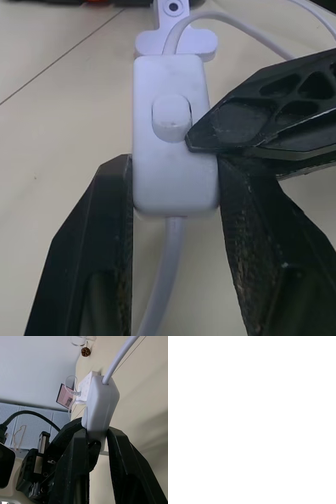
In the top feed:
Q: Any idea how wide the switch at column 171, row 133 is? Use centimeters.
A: around 1.1 cm
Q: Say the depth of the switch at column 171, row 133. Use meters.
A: around 0.089 m
